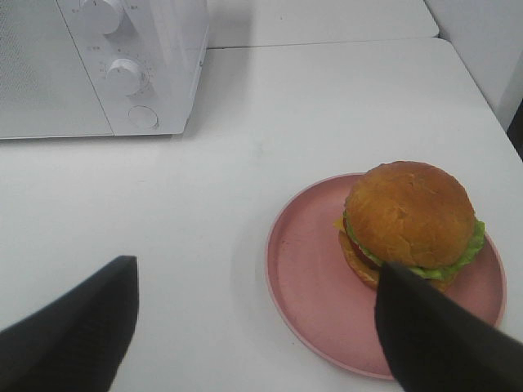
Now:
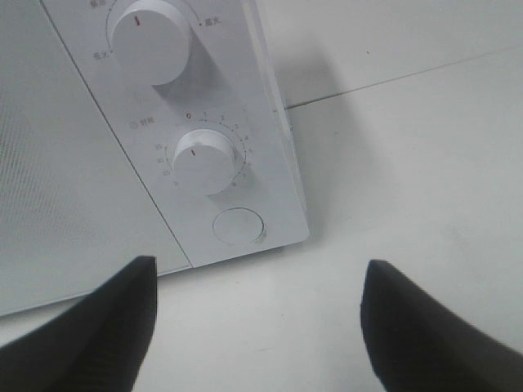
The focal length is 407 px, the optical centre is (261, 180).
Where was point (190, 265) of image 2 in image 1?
[113, 133]
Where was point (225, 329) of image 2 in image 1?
[126, 170]
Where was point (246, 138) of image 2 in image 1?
[149, 69]
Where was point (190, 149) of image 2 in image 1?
[117, 69]
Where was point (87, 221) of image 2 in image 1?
[55, 95]
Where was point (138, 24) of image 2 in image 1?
[96, 3]
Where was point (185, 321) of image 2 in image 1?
[105, 163]
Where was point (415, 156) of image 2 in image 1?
[267, 101]
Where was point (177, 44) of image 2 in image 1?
[115, 17]
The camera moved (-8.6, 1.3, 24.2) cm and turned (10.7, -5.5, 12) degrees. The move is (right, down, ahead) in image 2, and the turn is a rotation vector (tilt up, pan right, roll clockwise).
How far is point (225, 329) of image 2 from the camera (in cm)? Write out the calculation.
In image 1: (126, 170)
Lens distortion: small
With the camera's turn undone = (126, 170) rotated by (-10.7, 5.5, -12) degrees = (175, 270)
Shift in y = 270 − 329 = -59 px
Pixels from centre = 270 − 180 = 90 px
Depth = (focal length × move down − pixels from centre × move ahead) ÷ shift = (407 × 1.3 − 90 × 24.2) ÷ (-59) = (529.1 − 2178) ÷ (-59) = -1648.9 ÷ (-59) = 27.9 cm
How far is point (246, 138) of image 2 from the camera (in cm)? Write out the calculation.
In image 1: (149, 69)
Lens distortion: small
With the camera's turn undone = (149, 69) rotated by (-10.7, 5.5, -12) degrees = (181, 169)
Shift in x = 181 − 246 = -65 px
Pixels from centre = 181 − 261 = -80 px
Depth = (focal length × move right − pixels from centre × move ahead) ÷ shift = (407 × (-8.6) − (-80) × 24.2) ÷ (-65) = (-3500.2 − (-1936)) ÷ (-65) = -1564.2 ÷ (-65) = 24.1 cm
